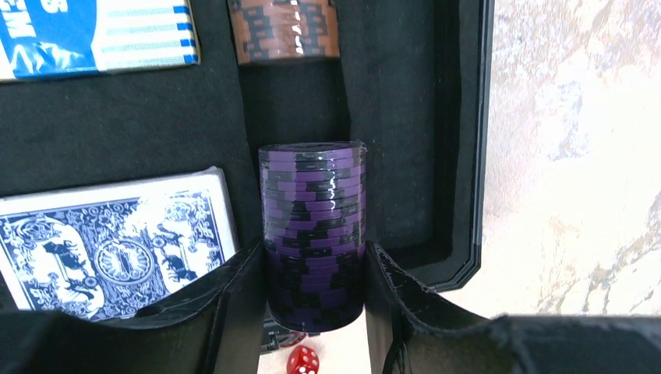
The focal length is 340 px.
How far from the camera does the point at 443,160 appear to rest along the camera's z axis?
0.567ft

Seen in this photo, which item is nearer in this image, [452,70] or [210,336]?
[210,336]

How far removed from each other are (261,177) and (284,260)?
0.100 feet

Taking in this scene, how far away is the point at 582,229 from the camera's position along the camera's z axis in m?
0.25

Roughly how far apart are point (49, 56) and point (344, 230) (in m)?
0.12

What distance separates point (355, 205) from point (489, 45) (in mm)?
94

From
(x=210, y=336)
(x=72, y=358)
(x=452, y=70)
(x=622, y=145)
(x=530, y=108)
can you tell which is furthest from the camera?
(x=622, y=145)

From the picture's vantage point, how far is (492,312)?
266mm

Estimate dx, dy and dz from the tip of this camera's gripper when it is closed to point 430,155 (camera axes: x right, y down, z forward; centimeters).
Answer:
(5.9, -4.2, 3.2)

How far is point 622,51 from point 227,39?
243 millimetres

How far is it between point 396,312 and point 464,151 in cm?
10.7

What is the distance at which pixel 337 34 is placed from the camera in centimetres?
12.6

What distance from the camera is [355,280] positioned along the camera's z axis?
124 millimetres

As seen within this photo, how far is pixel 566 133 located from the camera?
225mm

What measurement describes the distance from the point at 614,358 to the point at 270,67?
5.70 inches

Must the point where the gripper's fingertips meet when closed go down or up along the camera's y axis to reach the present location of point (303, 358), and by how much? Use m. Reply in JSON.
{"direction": "down", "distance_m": 0.095}

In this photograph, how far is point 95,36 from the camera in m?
0.11

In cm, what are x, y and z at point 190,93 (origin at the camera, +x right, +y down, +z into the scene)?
(-5.6, -3.6, 12.9)

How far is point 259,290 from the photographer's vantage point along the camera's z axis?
11.9 centimetres

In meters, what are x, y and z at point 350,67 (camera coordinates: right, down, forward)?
(0.006, -0.049, 0.135)

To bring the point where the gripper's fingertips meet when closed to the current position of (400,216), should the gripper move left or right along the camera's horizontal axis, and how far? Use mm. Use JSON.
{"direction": "right", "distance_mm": 44}

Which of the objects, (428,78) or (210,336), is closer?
(210,336)

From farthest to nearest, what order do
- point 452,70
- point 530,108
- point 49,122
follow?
point 530,108, point 452,70, point 49,122

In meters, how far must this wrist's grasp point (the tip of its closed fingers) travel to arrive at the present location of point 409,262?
0.06

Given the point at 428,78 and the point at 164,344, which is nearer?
the point at 164,344

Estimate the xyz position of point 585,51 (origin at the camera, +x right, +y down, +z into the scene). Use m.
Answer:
(0.157, -0.086, 0.209)

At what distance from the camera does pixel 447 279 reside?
181 millimetres
